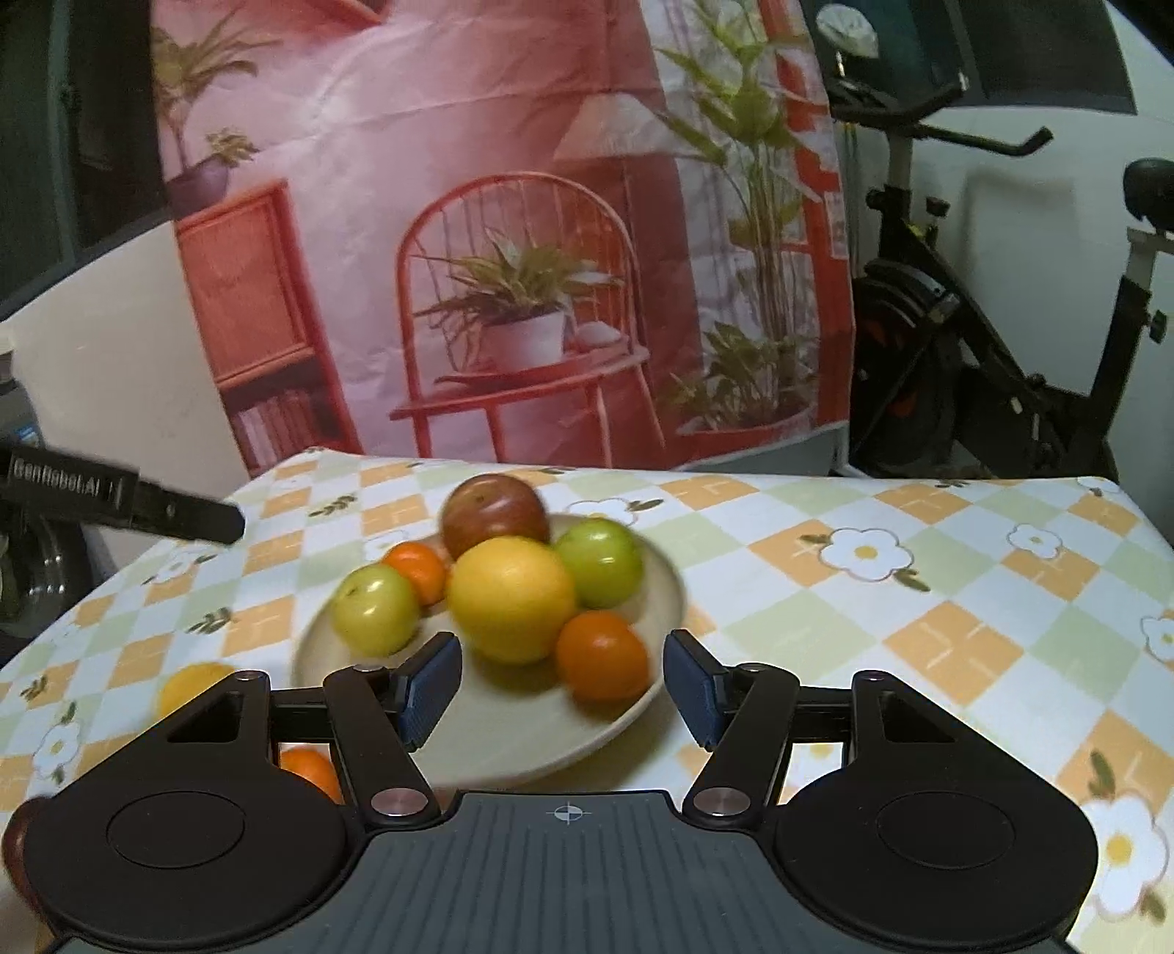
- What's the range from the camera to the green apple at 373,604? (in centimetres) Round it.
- Somewhere near 26 cm.
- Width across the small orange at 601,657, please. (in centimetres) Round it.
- 4 cm or so.
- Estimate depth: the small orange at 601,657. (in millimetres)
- 208 mm, roughly.
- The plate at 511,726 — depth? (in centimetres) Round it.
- It's 22 cm away.
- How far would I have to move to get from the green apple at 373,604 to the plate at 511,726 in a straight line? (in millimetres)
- roughly 93 mm
